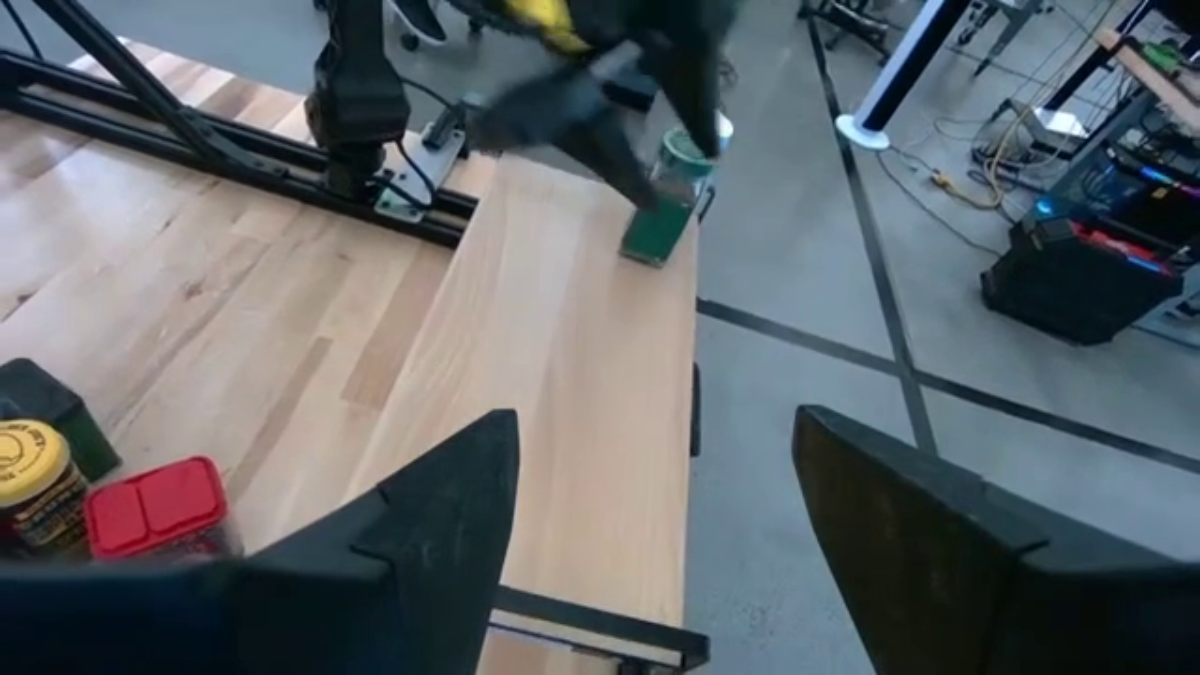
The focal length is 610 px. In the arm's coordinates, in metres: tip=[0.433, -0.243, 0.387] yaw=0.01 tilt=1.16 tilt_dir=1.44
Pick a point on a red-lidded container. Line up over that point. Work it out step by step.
Red-lidded container: at (156, 514)
Going straight down, the gripper lands: below the image
Gap right in the image ≈ -0.183 m
Gap up in the image ≈ 0.110 m
Image right, in the arm's axes = (cos(yaw), sin(yaw)) = (cos(0.01), sin(0.01)) = (1.000, 0.010)
Image up, in the arm's axes = (-sin(yaw), cos(yaw)) = (-0.010, 1.000)
Move = gap right · image right + gap up · image up = -0.183 · (1.000, 0.010) + 0.110 · (-0.010, 1.000) = (-0.184, 0.108) m
New position = tip + move = (0.433, -0.243) + (-0.184, 0.108) = (0.249, -0.135) m
Distance to move = √((-0.184)² + 0.108²) = 0.213 m
Already lined up (within 0.02 m)? 0.213 ≥ 0.02, so no
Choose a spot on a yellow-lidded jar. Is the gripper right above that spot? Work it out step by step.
Yellow-lidded jar: at (44, 486)
Going straight down, the gripper lands: below the image
Gap right in the image ≈ -0.236 m
Gap up in the image ≈ 0.110 m
Image right, in the arm's axes = (cos(yaw), sin(yaw)) = (cos(0.01), sin(0.01)) = (1.000, 0.010)
Image up, in the arm's axes = (-sin(yaw), cos(yaw)) = (-0.010, 1.000)
Move = gap right · image right + gap up · image up = -0.236 · (1.000, 0.010) + 0.110 · (-0.010, 1.000) = (-0.237, 0.108) m
New position = tip + move = (0.433, -0.243) + (-0.237, 0.108) = (0.196, -0.135) m
Distance to move = √((-0.237)² + 0.108²) = 0.260 m
Lined up (within 0.02 m)? 0.260 ≥ 0.02, so no
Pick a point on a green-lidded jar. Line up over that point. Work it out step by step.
Green-lidded jar: at (40, 400)
Going straight down, the gripper lands: below the image
Gap right in the image ≈ -0.275 m
Gap up in the image ≈ 0.170 m
Image right, in the arm's axes = (cos(yaw), sin(yaw)) = (cos(0.01), sin(0.01)) = (1.000, 0.010)
Image up, in the arm's axes = (-sin(yaw), cos(yaw)) = (-0.010, 1.000)
Move = gap right · image right + gap up · image up = -0.275 · (1.000, 0.010) + 0.170 · (-0.010, 1.000) = (-0.277, 0.167) m
New position = tip + move = (0.433, -0.243) + (-0.277, 0.167) = (0.156, -0.076) m
Distance to move = √((-0.277)² + 0.167²) = 0.323 m
Already lined up (within 0.02 m)? 0.323 ≥ 0.02, so no
